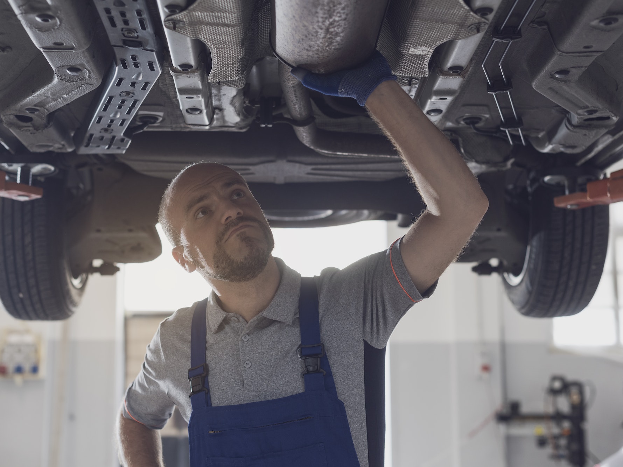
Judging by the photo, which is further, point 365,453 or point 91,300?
point 91,300

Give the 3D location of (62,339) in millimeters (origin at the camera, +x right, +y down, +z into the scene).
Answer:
(-2169, 919, 5015)

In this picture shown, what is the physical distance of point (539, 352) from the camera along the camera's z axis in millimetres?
5502

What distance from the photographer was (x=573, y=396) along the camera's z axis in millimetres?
4957

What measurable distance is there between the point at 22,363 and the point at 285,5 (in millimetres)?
5016

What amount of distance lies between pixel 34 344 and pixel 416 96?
15.6ft

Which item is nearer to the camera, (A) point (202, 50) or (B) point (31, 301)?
(A) point (202, 50)

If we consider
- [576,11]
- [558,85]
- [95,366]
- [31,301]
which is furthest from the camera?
[95,366]

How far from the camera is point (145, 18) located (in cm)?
95

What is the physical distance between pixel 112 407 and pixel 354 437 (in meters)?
4.17

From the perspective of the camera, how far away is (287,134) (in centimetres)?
162

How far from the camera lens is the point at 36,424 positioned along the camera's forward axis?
4976mm

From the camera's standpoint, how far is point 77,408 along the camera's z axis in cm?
500

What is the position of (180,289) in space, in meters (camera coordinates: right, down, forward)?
(-1.18, 0.51, 5.20)

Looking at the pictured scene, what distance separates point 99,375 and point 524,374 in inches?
151

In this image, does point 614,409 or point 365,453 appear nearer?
point 365,453

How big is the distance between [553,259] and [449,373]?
12.1 ft

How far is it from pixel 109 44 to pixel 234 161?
556mm

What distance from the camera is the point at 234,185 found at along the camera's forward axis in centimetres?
154

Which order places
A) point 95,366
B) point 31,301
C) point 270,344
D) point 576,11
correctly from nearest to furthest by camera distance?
point 576,11, point 270,344, point 31,301, point 95,366

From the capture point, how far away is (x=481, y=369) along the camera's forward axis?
5.22m

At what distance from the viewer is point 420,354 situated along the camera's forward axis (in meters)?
5.22

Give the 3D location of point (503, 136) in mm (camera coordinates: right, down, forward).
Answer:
(482, -245, 1474)
